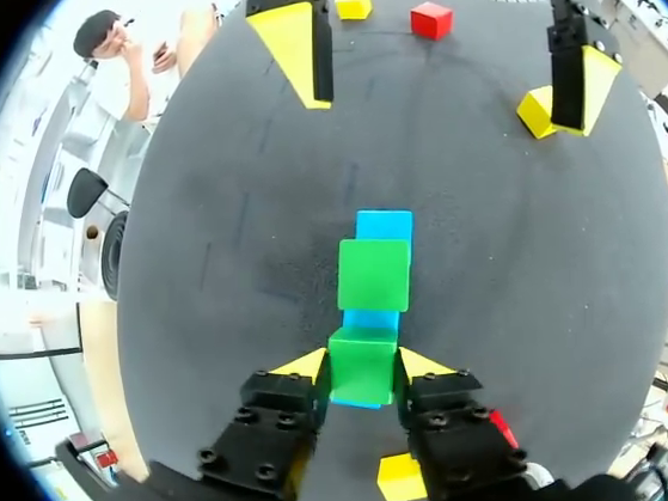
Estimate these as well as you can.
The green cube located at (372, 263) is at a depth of 11.0 cm.
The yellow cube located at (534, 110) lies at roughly 13.4 cm from the camera.
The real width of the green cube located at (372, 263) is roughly 3.0 cm.
